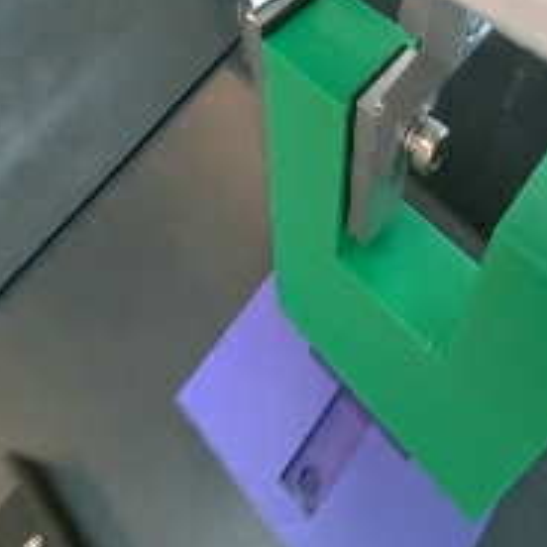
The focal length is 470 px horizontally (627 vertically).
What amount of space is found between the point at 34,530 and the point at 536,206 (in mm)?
454

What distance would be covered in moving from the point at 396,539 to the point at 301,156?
27.6cm

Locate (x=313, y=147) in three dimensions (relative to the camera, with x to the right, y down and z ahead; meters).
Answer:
(0.011, -0.026, 0.128)

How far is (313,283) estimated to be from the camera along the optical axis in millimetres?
164

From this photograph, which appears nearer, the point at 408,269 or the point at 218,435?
the point at 408,269

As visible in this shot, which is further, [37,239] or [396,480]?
[37,239]

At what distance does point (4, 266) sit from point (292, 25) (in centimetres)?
47.8

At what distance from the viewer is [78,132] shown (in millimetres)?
523

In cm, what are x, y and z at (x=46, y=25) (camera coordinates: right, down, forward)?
(-24.1, -19.8, 50.3)

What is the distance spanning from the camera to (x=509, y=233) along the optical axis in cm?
9.4

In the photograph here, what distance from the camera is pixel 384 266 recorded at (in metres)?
0.145

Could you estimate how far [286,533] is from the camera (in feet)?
1.134

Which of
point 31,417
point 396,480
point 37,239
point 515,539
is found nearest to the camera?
point 396,480

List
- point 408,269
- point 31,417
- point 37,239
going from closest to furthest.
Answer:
point 408,269 → point 31,417 → point 37,239

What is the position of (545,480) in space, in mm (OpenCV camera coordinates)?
(233, 133, 382)

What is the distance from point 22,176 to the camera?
0.505 metres

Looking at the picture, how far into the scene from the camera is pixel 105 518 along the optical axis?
41.9 centimetres

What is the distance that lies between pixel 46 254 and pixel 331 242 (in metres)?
0.461

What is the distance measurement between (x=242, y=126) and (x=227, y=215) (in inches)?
3.62

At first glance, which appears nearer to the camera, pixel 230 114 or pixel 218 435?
pixel 218 435

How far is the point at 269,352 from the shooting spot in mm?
395

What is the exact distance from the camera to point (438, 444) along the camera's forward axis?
0.498 feet
